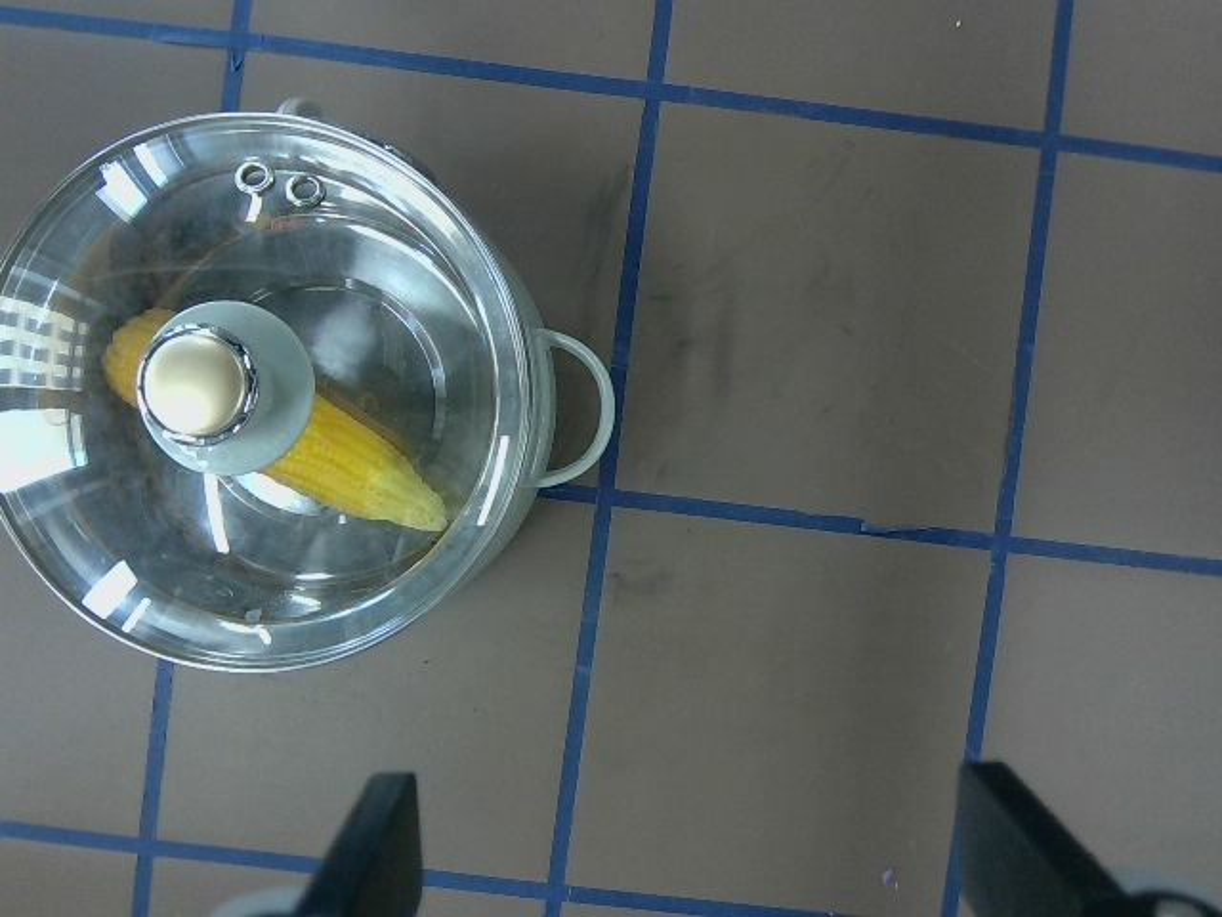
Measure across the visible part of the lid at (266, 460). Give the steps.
True span ≈ 24.0 cm
Endpoints: (266, 115), (266, 669)
Span in the image = 669 − 115 = 554 px
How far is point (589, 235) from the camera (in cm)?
51.8
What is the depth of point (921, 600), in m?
0.527
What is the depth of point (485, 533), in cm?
37.8
